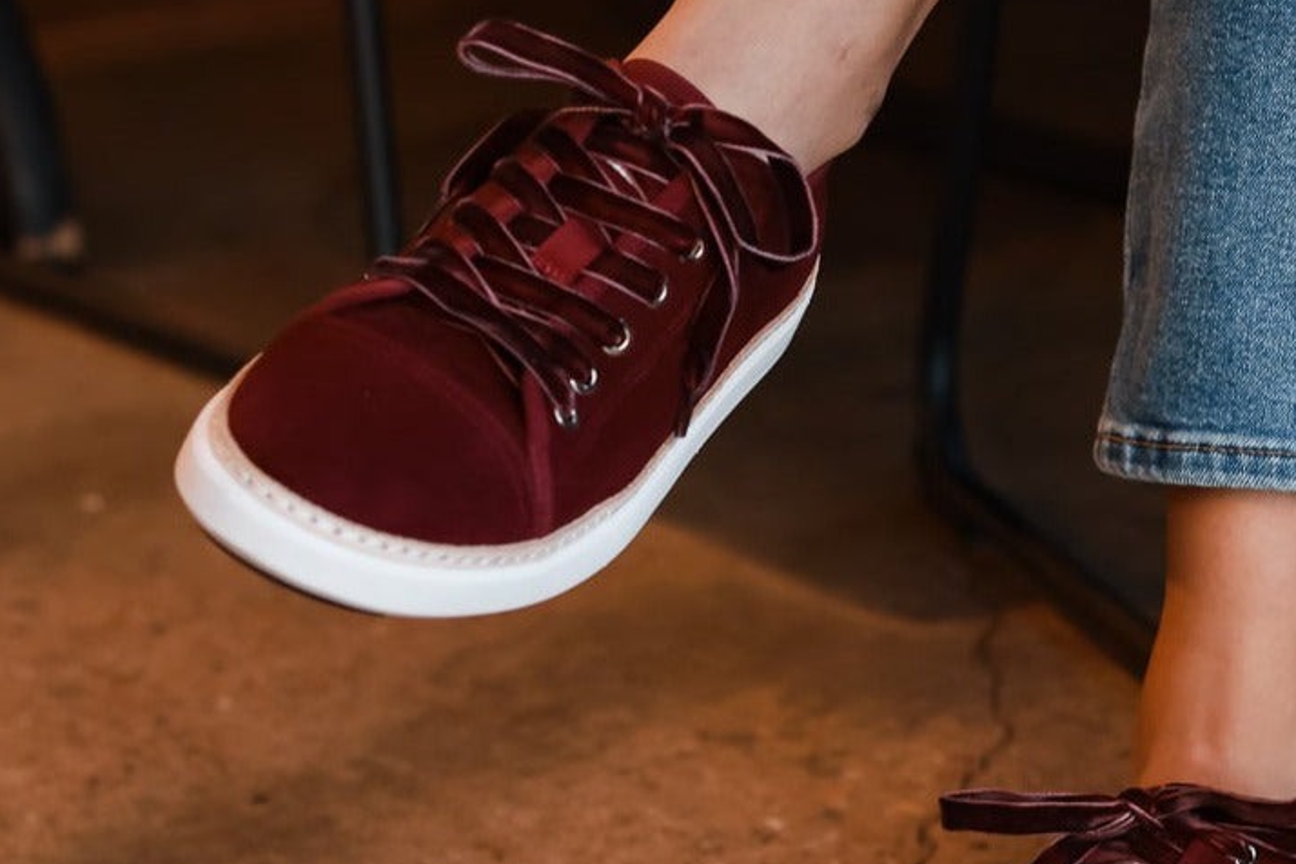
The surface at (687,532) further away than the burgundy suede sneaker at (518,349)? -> Yes.
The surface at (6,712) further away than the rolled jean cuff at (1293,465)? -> Yes.
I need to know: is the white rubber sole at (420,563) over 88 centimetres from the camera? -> Yes.
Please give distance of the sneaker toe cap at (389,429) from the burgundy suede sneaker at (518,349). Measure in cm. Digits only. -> 5
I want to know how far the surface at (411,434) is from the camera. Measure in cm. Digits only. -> 122
